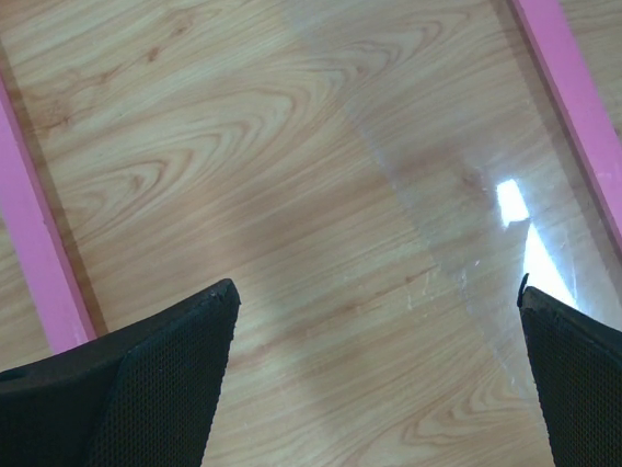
depth of pixel (83, 307) (inches)	11
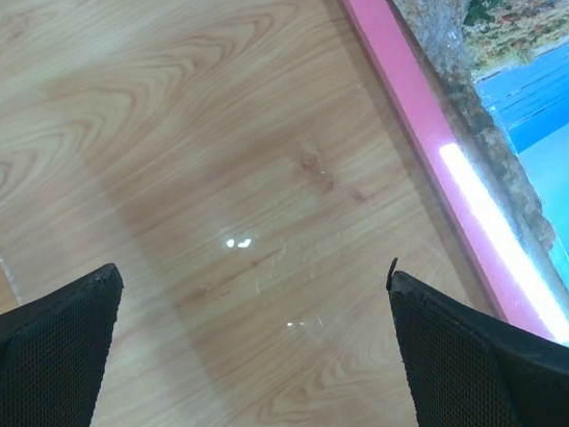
depth of pixel (51, 318) (inches)	4
